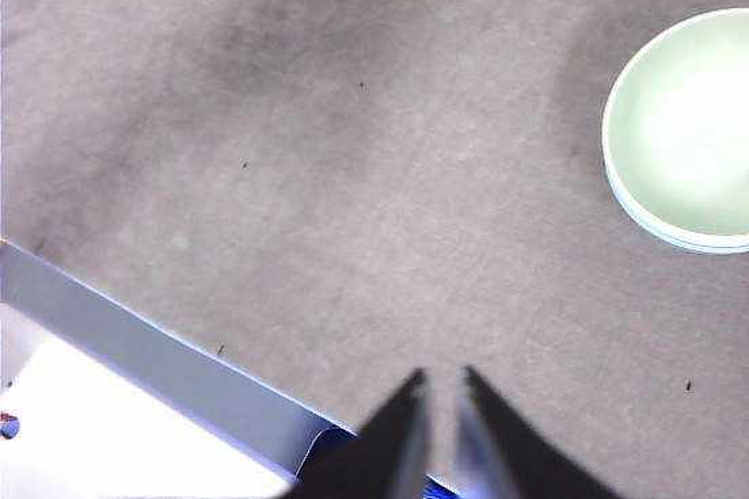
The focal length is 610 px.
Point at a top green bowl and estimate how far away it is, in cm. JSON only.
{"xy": [733, 125], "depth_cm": 40.2}
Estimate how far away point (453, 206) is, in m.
0.47
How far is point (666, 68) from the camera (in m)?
0.38
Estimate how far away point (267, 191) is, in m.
0.51
